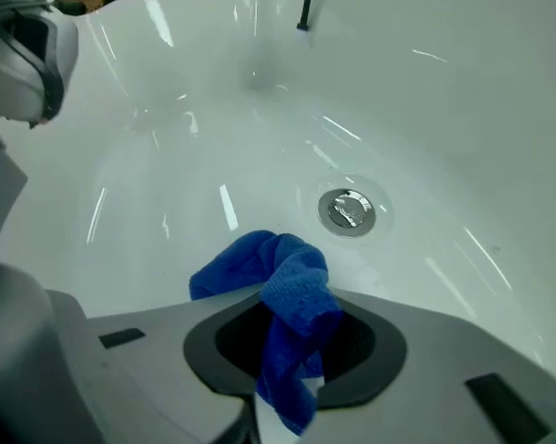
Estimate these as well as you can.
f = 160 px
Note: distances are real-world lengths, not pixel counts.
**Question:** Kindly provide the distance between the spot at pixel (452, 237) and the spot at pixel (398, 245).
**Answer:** Roughly 7 cm

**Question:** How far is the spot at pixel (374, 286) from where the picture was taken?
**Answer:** Roughly 13 cm

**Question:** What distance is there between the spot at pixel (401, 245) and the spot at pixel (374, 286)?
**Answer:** Roughly 5 cm

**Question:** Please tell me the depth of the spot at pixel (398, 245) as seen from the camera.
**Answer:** Roughly 14 cm

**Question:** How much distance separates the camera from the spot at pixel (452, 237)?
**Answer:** Roughly 12 cm

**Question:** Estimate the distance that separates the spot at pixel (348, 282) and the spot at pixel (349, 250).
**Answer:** Roughly 3 cm

